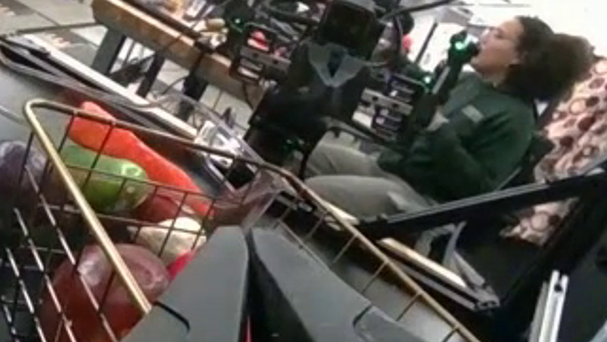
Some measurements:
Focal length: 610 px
what is distance of the point at (545, 341) to the camera 29.3 in, roughly.
How far off is the point at (479, 153) from whoever took this picture? Approximately 90.2 in.
Quick one: the point at (494, 138) nearer the lens than the point at (224, 324)? No.
I'm wondering how far the point at (547, 335) is from the point at (545, 341). Just about 0.3 in.
what depth is the point at (365, 290) at Depth: 27.4 in.
Range to the point at (547, 335)? It's roughly 29.5 in from the lens.
Please determine how far apart the point at (494, 138) and the point at (224, 324) are. Just about 90.8 in.
From this vantage point, how far off is the point at (345, 252)? The depth is 30.2 in.
